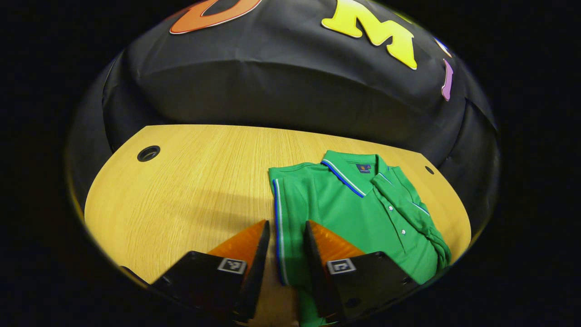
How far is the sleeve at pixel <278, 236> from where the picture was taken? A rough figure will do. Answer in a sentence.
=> The scene depth at the sleeve at pixel <278, 236> is 125 mm.
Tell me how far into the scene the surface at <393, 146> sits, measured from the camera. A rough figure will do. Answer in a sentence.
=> The surface at <393, 146> appears at a camera distance of 435 mm.
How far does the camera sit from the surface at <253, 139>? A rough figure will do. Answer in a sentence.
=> In camera coordinates, the surface at <253, 139> has a depth of 265 mm.
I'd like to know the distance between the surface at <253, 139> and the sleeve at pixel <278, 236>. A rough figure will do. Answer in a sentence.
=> The straight-line distance between the surface at <253, 139> and the sleeve at pixel <278, 236> is 202 mm.
